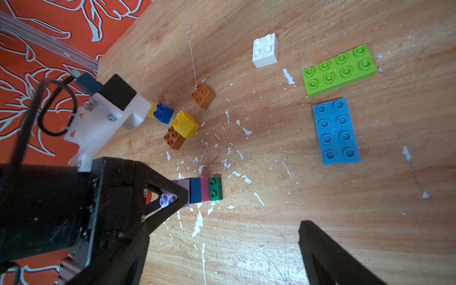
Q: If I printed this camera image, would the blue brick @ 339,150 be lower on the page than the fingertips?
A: No
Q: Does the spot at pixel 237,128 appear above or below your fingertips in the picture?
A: Above
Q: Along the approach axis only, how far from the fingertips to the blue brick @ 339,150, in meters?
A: Approx. 0.081 meters
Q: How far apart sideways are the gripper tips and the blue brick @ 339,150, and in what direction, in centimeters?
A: Right by 12.0 centimeters
